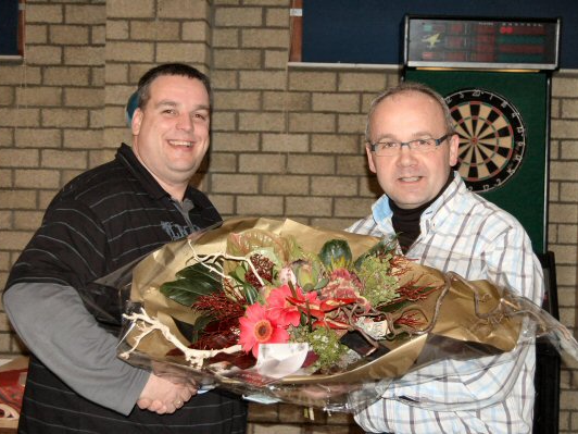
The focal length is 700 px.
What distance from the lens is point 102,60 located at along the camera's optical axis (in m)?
4.15

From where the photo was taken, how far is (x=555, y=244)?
4.06 meters

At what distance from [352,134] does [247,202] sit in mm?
740

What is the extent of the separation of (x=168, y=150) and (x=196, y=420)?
2.61 feet

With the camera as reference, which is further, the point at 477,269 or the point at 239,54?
the point at 239,54

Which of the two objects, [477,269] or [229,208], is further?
[229,208]

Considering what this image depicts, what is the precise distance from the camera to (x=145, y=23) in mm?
3744

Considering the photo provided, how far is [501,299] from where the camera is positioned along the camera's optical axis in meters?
1.34

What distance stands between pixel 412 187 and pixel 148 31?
2351mm

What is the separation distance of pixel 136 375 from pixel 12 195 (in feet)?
9.41

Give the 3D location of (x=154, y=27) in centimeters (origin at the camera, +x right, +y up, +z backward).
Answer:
(-72, 101, -374)

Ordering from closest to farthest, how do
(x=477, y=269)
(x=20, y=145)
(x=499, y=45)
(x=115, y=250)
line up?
(x=477, y=269) → (x=115, y=250) → (x=499, y=45) → (x=20, y=145)

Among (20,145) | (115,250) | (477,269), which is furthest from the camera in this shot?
(20,145)

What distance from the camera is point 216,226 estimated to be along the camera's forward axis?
1.52m

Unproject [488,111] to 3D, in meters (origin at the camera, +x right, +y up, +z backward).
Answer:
(1.05, 0.55, -3.66)

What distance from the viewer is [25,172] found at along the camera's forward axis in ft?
13.8

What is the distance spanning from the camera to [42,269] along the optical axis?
5.58 ft

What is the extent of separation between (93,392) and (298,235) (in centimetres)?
64

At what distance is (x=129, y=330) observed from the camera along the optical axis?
4.67ft

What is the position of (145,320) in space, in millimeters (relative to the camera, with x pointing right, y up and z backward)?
(-292, -210, -1414)

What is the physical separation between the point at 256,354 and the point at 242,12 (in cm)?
315

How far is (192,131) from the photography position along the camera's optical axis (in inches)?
84.7

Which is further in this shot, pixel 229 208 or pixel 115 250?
pixel 229 208
